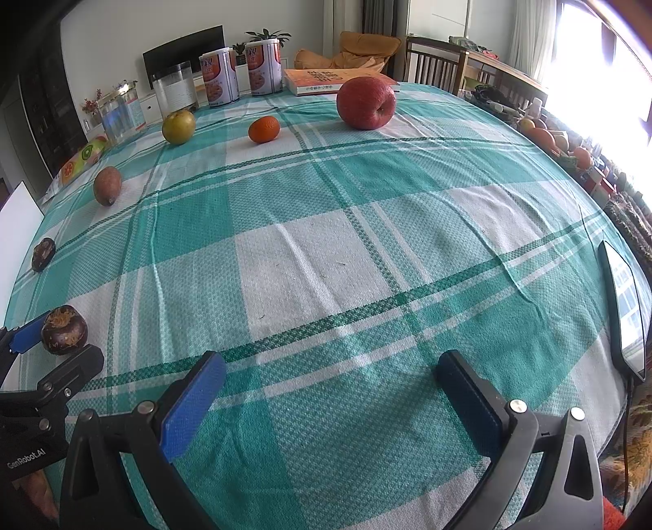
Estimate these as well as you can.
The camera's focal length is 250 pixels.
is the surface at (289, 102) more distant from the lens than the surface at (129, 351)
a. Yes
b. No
a

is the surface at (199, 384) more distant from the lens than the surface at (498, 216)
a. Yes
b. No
b

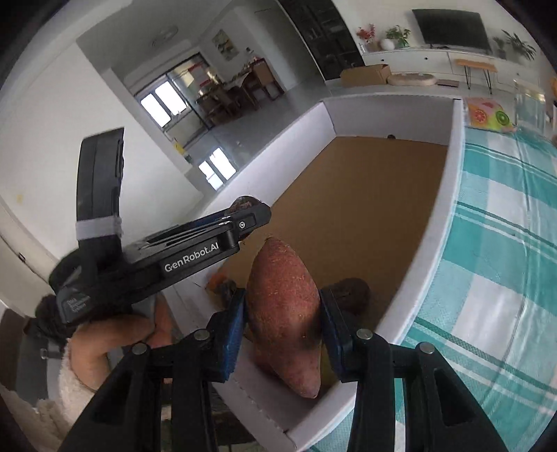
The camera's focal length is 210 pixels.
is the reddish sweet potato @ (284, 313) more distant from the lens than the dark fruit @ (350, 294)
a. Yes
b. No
b

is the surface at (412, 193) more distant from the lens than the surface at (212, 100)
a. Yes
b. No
b

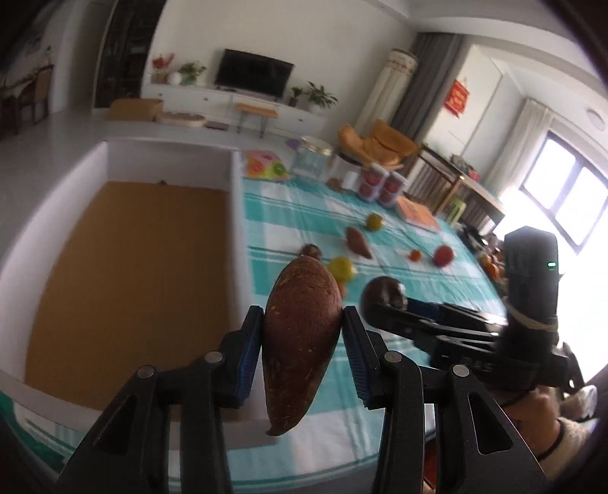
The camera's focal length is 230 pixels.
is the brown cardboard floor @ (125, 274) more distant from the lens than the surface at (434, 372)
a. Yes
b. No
a

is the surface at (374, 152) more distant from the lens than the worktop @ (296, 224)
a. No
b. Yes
b

